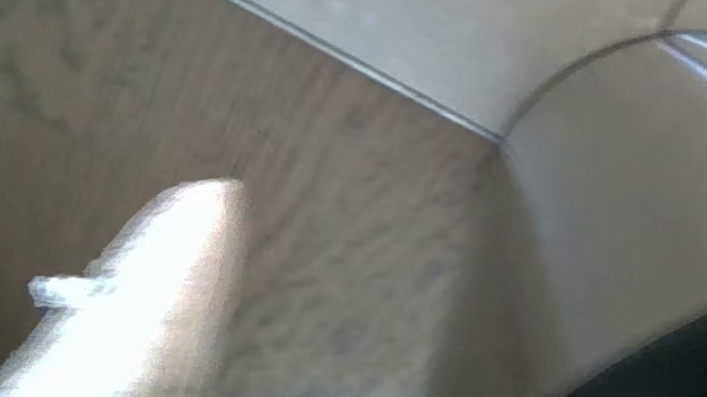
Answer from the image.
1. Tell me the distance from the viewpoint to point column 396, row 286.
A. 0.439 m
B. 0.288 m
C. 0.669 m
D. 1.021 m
A
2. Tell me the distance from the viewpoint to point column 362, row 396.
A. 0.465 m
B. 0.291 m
A
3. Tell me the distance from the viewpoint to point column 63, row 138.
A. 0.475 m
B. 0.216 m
A
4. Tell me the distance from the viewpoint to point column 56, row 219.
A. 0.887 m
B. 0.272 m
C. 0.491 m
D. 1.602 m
C
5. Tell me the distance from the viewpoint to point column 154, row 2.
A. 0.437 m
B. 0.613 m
A
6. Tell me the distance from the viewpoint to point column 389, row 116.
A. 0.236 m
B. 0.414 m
B
